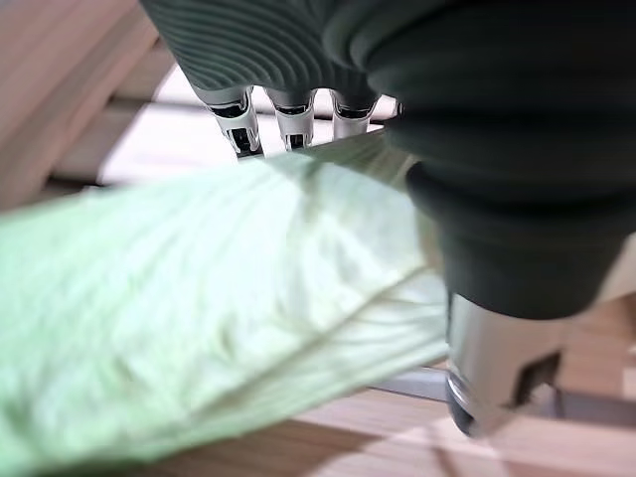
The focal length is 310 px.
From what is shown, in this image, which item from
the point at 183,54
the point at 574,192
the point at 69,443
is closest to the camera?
the point at 574,192

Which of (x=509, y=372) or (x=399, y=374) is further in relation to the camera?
(x=399, y=374)

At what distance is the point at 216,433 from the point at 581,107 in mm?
146

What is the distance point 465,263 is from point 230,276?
10.4cm

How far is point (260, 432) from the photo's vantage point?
0.409ft

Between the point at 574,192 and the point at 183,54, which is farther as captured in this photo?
the point at 183,54

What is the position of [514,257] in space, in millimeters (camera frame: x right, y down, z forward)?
(38, 0, 62)

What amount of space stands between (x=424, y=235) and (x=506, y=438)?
3.59 inches

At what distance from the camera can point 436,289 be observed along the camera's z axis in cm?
12.6

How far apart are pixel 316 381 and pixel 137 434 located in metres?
0.072

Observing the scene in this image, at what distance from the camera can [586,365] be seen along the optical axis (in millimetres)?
141

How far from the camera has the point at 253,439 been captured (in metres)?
0.124

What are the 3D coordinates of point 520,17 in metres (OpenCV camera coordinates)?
(0.026, -0.032, 0.041)

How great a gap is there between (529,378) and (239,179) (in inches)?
5.58

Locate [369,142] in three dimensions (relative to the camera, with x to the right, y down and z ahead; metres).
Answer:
(0.019, -0.051, 0.138)

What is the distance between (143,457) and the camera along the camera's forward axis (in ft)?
0.407

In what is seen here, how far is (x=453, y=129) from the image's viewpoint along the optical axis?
2.14 inches

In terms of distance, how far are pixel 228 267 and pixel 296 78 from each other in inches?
3.61

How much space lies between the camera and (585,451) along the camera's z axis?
0.412ft

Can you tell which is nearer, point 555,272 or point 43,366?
point 555,272

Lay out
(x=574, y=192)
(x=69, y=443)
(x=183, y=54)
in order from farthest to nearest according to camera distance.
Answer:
(x=69, y=443) → (x=183, y=54) → (x=574, y=192)

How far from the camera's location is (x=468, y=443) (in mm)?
129

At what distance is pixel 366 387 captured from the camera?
127 mm
